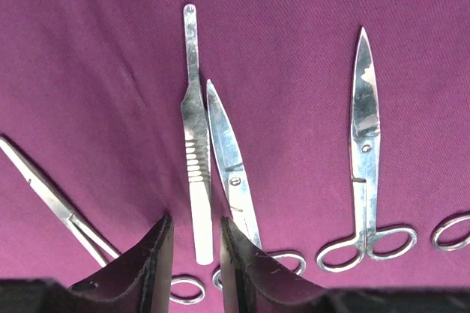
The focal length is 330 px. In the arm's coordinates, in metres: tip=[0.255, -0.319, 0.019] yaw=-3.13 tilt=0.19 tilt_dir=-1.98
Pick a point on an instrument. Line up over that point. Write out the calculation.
Instrument: at (366, 116)
Spot straight below the gripper: (195, 221)
Error right in the image ≈ 0.063 m
Error up in the image ≈ 0.053 m
Image right, in the arm's axes = (cos(yaw), sin(yaw)) = (cos(-3.13), sin(-3.13)) = (-1.000, -0.012)
Image up, in the arm's axes = (-sin(yaw), cos(yaw)) = (0.012, -1.000)
Move = error right * image right + error up * image up = 0.063 * (-1.000, -0.012) + 0.053 * (0.012, -1.000) = (-0.062, -0.054) m
Target = tip + move = (0.255, -0.319) + (-0.062, -0.054) = (0.193, -0.373) m
Distance to move = sqrt((-0.062)^2 + (-0.054)^2) = 0.082 m
Already lined up (within 0.02 m)? 0.082 >= 0.02, so no
